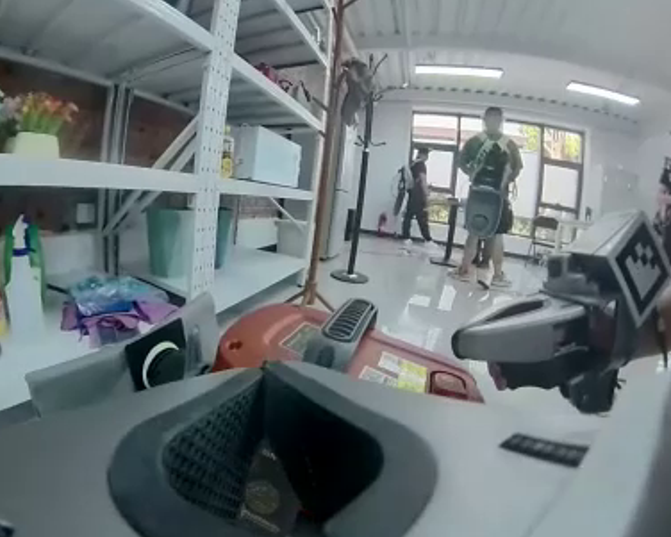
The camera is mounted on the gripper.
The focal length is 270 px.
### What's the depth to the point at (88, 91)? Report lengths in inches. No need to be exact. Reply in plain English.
The point at (88, 91) appears at a camera distance of 26 inches.

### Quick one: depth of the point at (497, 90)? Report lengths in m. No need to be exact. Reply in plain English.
Measured from the camera, the point at (497, 90) is 4.17 meters away.

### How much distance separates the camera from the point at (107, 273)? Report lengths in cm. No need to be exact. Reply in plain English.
The distance between the lens and the point at (107, 273) is 85 centimeters.

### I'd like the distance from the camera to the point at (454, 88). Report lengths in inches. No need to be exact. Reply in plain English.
Along the camera's viewing axis, the point at (454, 88) is 173 inches out.

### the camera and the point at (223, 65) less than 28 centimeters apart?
nope

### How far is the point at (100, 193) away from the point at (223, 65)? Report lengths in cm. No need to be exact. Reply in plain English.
The point at (223, 65) lies at a distance from the point at (100, 193) of about 74 centimeters.

